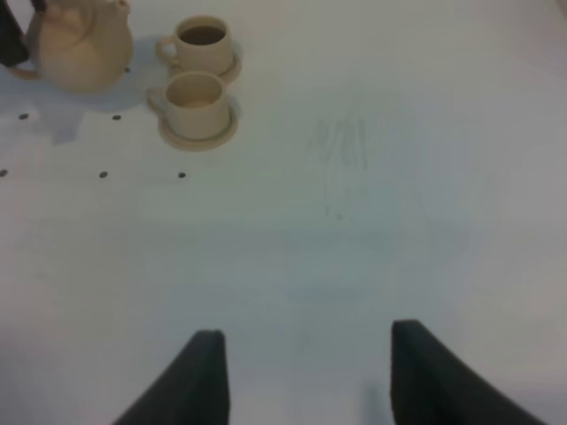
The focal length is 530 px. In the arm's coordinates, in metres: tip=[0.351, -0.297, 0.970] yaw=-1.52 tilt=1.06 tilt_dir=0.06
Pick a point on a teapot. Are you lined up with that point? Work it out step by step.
Teapot: pixel (77, 40)
Spot straight below the gripper: below the image
Error right in the image ≈ -0.180 m
Error up in the image ≈ 0.358 m
Image right, in the arm's axes = (cos(yaw), sin(yaw)) = (cos(-1.52), sin(-1.52)) = (0.051, -0.999)
Image up, in the arm's axes = (-sin(yaw), cos(yaw)) = (0.999, 0.051)
Move = error right * image right + error up * image up = -0.180 * (0.051, -0.999) + 0.358 * (0.999, 0.051) = (0.348, 0.198) m
New position = tip + move = (0.351, -0.297) + (0.348, 0.198) = (0.699, -0.099) m
Distance to move = sqrt(0.348^2 + 0.198^2) = 0.400 m
Lined up (within 0.02 m)? 0.400 >= 0.02, so no
